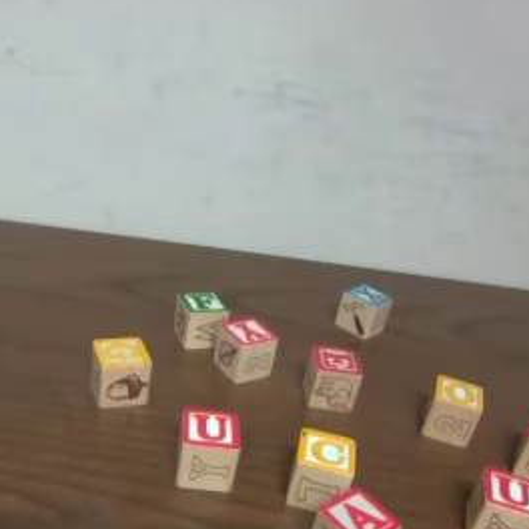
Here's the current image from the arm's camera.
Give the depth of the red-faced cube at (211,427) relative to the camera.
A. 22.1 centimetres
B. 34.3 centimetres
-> B. 34.3 centimetres
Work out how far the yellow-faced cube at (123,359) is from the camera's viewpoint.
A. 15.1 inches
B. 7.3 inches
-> A. 15.1 inches
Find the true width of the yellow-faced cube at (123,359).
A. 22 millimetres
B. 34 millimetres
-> B. 34 millimetres
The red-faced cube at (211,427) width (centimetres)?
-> 2.9 centimetres.
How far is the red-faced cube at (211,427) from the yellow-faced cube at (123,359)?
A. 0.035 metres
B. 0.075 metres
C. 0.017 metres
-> B. 0.075 metres
